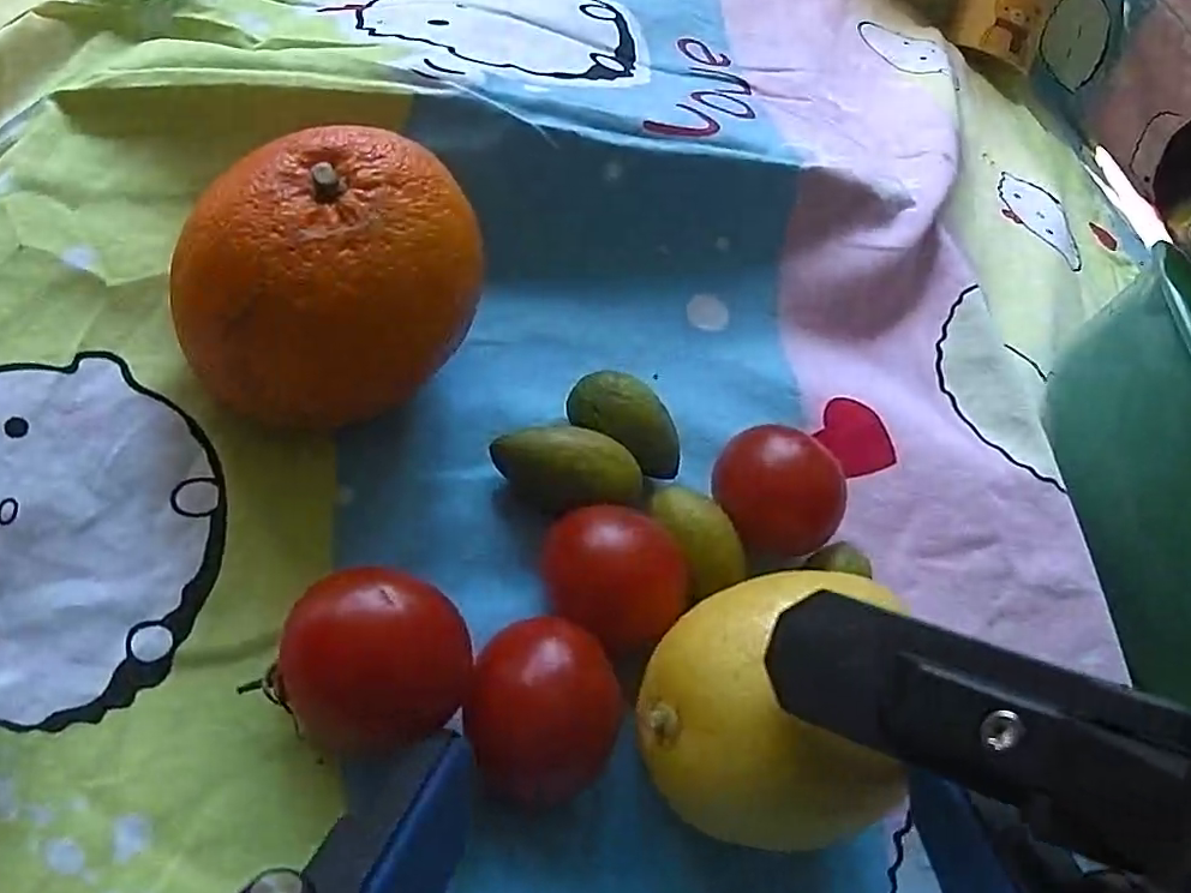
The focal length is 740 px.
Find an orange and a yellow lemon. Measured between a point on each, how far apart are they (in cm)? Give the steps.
Orange: at (325, 274), depth ~ 10.5 cm
Yellow lemon: at (759, 777), depth ~ 11.2 cm
Offset across the image ~ 10.9 cm
Depth offset = 11.2 - 10.5 = 0.7 cm
Total distance = sqrt(offset across the image**2 + depth offset**2) = sqrt(10.9**2 + 0.7**2) = 10.9 cm
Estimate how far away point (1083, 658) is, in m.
0.183
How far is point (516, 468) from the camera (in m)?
0.149
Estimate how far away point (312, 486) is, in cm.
13.5
